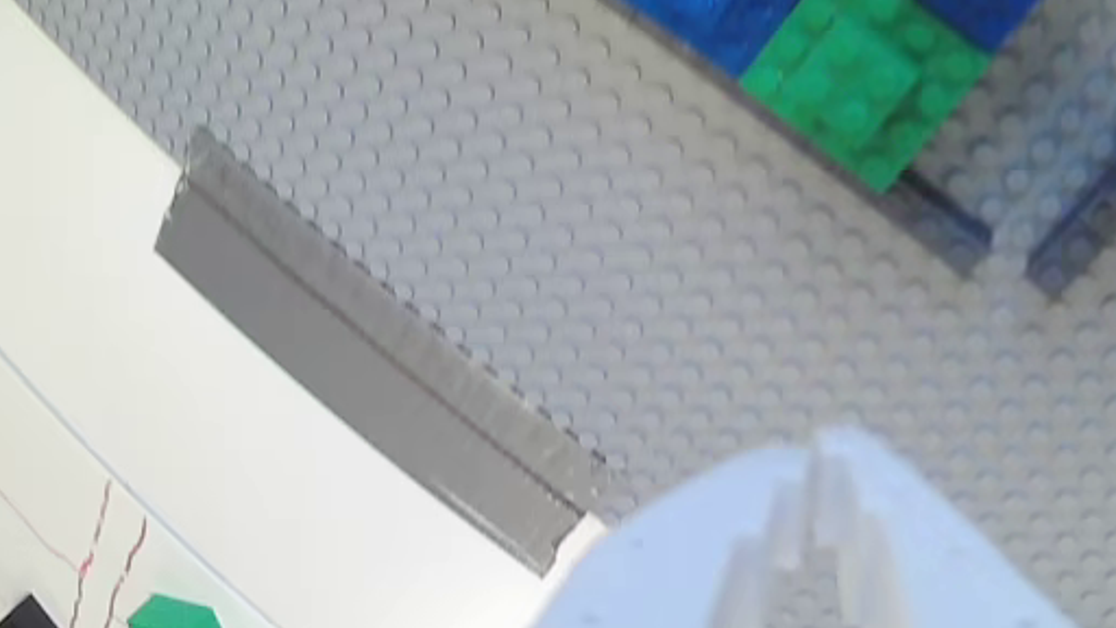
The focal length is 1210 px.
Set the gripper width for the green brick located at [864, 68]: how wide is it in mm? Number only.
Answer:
31
